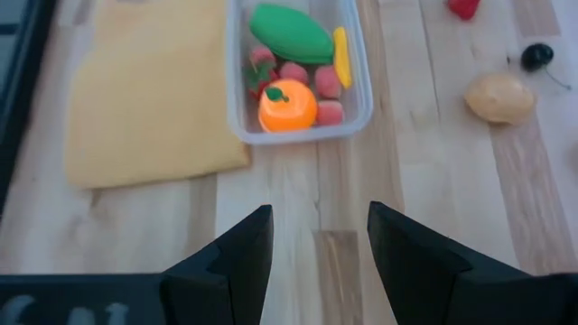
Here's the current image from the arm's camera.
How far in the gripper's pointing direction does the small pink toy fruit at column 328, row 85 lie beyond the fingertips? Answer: Approx. 19.3 cm
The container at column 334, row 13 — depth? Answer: Approx. 33.2 cm
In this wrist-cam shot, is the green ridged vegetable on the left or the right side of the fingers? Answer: Left
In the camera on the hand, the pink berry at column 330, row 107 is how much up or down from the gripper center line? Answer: Up: 1.3 cm
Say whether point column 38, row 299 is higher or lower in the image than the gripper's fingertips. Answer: Lower
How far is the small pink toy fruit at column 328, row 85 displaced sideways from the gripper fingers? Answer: Right: 2.4 cm
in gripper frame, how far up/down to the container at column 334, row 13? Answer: Up: 10.6 cm
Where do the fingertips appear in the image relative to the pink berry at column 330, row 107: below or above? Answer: Below
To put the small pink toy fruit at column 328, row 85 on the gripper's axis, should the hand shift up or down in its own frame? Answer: Up
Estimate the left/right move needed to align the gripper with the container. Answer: Right: 3.8 cm
